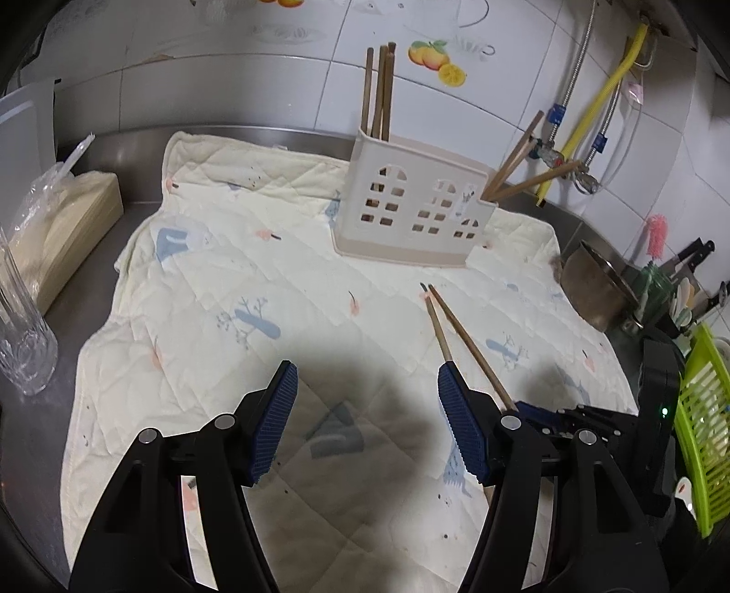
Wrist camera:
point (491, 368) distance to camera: 25.9 cm
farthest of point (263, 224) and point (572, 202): point (572, 202)
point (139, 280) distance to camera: 20.6 cm
